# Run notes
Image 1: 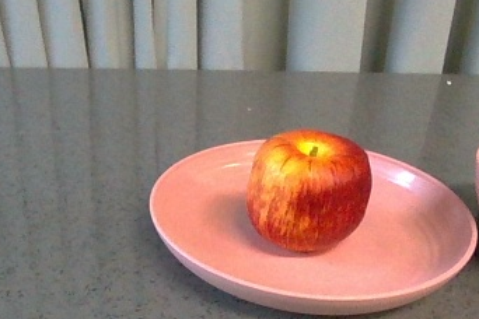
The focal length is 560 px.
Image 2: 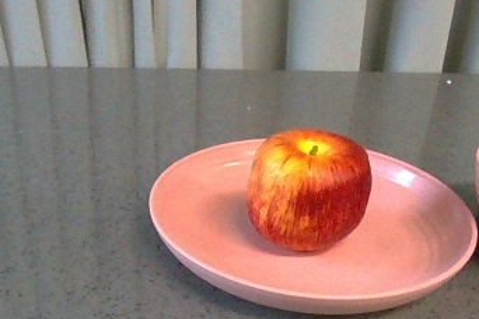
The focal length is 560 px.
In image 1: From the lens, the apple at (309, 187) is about 0.295 m away.
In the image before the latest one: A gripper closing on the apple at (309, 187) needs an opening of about 0.067 m.
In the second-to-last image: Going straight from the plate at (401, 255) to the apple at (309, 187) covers 0.082 m.
